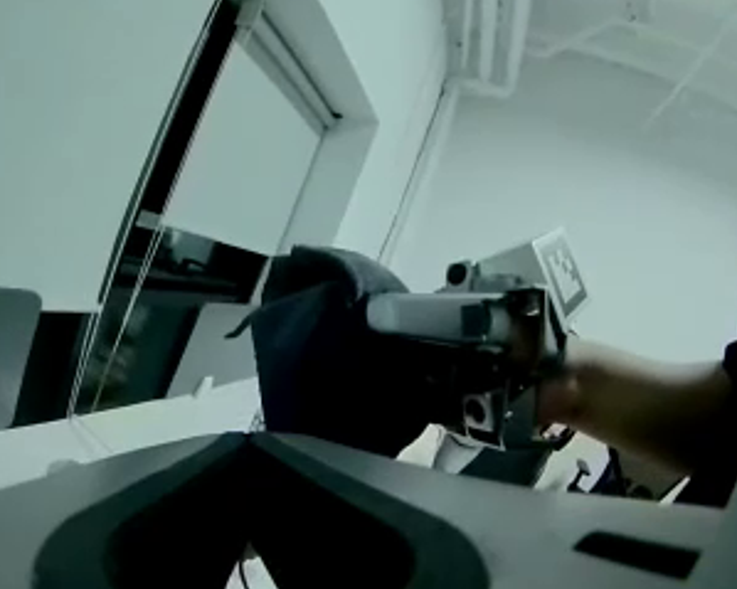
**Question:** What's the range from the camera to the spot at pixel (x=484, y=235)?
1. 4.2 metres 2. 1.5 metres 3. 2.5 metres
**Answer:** 3.

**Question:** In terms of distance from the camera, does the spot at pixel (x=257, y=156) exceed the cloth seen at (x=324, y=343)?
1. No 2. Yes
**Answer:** 2.

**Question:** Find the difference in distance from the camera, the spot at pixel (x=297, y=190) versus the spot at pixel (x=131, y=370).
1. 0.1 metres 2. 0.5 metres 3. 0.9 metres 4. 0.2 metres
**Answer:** 2.

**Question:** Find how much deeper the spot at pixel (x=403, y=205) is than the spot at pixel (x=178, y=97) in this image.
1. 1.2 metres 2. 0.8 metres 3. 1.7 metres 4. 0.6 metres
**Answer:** 3.

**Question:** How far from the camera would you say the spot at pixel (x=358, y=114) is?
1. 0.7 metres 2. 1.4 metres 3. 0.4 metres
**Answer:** 2.

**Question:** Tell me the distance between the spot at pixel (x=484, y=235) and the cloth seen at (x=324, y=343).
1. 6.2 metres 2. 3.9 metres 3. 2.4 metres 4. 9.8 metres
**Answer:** 3.

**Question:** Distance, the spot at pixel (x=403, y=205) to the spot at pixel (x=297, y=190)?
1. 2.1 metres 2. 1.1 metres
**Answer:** 2.

